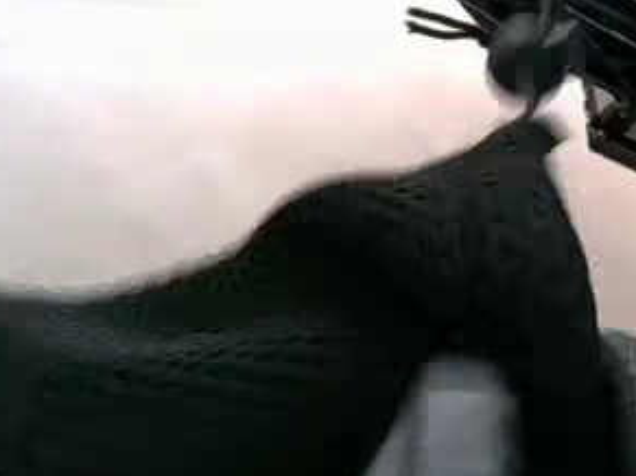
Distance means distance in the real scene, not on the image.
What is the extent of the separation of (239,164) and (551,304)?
21.6 centimetres

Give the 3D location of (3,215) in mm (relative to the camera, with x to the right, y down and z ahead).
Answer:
(-77, -5, 230)

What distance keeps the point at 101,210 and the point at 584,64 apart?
13.7 cm

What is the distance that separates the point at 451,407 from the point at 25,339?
64mm

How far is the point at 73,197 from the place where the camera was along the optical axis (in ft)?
0.80

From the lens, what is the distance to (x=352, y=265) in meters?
0.10

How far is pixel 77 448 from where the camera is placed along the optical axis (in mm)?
102

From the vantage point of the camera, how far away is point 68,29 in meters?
0.30

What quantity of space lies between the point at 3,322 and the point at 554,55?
0.491 feet

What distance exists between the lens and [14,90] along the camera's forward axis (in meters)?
0.27

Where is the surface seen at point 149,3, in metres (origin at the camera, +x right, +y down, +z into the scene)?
(-0.060, -0.087, 0.340)

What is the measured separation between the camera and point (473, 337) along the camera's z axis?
8.5 centimetres

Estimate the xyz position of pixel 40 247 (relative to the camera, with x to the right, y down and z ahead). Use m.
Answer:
(-0.067, 0.003, 0.227)

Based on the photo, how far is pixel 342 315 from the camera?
99mm

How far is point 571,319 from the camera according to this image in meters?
0.08

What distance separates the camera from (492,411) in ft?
0.24

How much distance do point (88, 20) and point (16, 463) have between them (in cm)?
23.4
